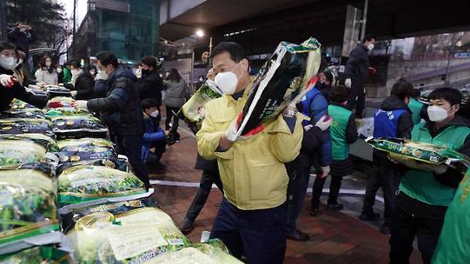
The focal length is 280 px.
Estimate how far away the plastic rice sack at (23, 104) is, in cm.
301.5
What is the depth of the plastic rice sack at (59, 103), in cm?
334.0
